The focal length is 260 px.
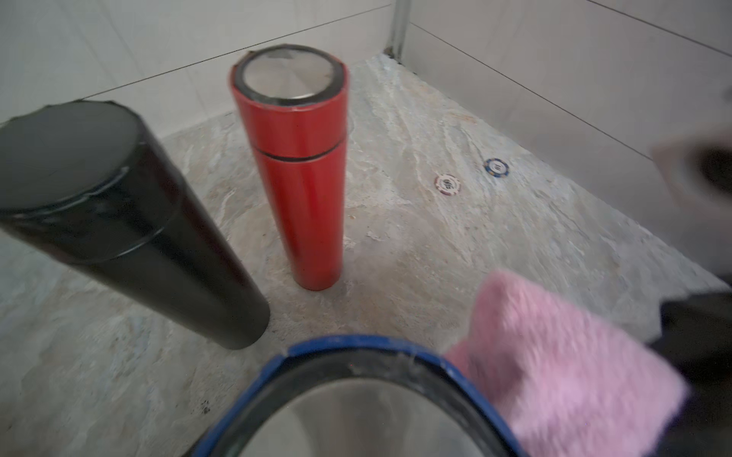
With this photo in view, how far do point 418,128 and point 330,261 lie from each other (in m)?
0.33

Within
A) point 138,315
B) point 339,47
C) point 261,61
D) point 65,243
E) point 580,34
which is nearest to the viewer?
point 65,243

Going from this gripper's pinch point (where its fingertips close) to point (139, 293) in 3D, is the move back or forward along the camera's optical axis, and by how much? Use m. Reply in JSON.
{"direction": "forward", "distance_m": 0.043}

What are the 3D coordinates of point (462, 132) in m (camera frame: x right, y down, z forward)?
(0.195, -0.181, 0.464)

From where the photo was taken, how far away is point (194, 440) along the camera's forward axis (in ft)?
0.76

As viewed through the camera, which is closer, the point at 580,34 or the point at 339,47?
the point at 580,34

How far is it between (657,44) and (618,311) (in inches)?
12.43

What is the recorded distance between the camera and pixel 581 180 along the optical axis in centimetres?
44.7

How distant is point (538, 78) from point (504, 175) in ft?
0.56

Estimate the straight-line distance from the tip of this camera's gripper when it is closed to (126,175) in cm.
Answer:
11.5

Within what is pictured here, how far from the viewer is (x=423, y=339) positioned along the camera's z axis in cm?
28.3

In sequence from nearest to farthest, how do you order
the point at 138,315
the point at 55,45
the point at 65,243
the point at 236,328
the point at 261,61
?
the point at 65,243 → the point at 261,61 → the point at 236,328 → the point at 138,315 → the point at 55,45

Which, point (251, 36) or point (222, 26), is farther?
point (251, 36)

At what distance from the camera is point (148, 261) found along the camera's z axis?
0.12m

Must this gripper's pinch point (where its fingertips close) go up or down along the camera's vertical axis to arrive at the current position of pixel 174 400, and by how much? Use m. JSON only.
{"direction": "down", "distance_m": 0.095}

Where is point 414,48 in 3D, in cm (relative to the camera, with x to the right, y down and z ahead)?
(13.2, -40.2, 57.5)

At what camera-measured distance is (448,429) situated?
56mm

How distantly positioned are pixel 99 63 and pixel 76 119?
1.179ft

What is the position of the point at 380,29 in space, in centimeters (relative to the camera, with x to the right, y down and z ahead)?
(5.5, -43.5, 56.6)

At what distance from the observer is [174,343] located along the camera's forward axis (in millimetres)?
271

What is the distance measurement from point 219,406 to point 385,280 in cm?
20.8

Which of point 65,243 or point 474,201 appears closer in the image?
point 65,243

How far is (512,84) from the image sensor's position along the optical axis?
0.46 m

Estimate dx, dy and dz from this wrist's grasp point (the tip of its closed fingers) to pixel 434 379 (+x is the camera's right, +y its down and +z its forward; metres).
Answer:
(0.018, -0.020, -0.036)

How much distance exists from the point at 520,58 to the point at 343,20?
332mm

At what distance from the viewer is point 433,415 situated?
56 millimetres

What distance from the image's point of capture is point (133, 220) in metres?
0.11
